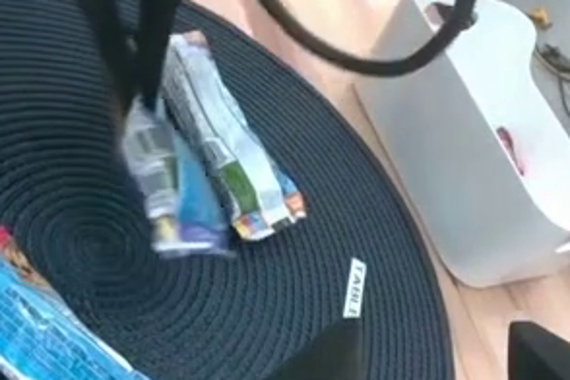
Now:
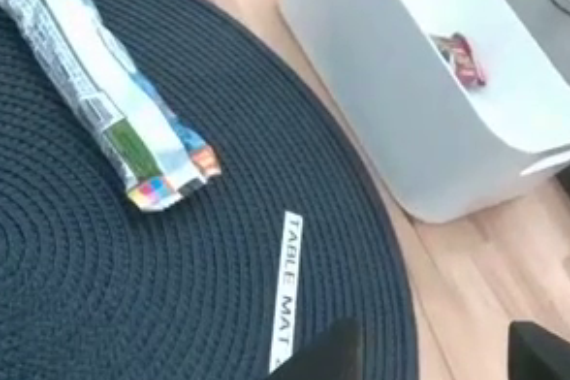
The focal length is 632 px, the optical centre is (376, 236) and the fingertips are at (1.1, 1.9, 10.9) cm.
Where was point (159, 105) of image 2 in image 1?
[264, 153]
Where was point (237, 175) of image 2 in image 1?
[315, 222]
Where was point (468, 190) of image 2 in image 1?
[508, 260]
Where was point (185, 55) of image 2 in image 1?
[279, 117]
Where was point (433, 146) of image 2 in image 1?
[484, 216]
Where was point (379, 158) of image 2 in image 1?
[432, 226]
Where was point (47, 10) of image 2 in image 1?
[181, 67]
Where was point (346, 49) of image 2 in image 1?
[413, 129]
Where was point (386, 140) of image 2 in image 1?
[441, 211]
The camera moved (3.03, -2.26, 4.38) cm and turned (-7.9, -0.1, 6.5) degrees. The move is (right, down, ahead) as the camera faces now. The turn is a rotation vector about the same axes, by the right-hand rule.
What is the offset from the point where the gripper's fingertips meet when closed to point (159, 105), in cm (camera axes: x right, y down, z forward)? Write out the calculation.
Same point in image 1: (264, 153)
Lens distortion: small
Corrected for the turn = (264, 153) rotated by (7.9, 0.1, -6.5) degrees = (248, 76)
Parallax in x = 248 - 159 = 89 px
Pixels from centre = 248 - 376 = -128 px
Depth = (focal length × move right - pixels from centre × move ahead) / parallax = (632 × 3.03 - (-128) × 4.38) / 89 = (1914.96 - (-560.64)) / 89 = 2475.6 / 89 = 27.8 cm
Right of the camera = (x - centre x) × depth / focal length = (159 - 376) × 27.8 / 632 = -9.5 cm
Down from the camera = (y - centre y) × depth / focal length = (105 - 236) × 27.8 / 632 = -5.8 cm
From the fingertips = (right, down, depth) - fingertips = (-9.5, -5.8, 27.8) - (1.1, 1.9, 10.9) = (-10.6, -7.7, 16.9) cm
Between the fingers? no
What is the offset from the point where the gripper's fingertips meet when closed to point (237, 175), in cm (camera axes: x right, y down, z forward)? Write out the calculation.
Same point in image 1: (315, 222)
Lens distortion: small
Corrected for the turn = (315, 222) rotated by (7.9, 0.1, -6.5) degrees = (309, 141)
Parallax in x = 309 - 237 = 72 px
Pixels from centre = 309 - 376 = -67 px
Depth = (focal length × move right - pixels from centre × move ahead) / parallax = (632 × 3.03 - (-67) × 4.38) / 72 = (1914.96 - (-293.46)) / 72 = 2208.42 / 72 = 30.7 cm
Right of the camera = (x - centre x) × depth / focal length = (237 - 376) × 30.7 / 632 = -6.8 cm
Down from the camera = (y - centre y) × depth / focal length = (175 - 236) × 30.7 / 632 = -3.0 cm
From the fingertips = (right, down, depth) - fingertips = (-6.8, -3.0, 30.7) - (1.1, 1.9, 10.9) = (-7.9, -4.9, 19.8) cm
Between the fingers? no
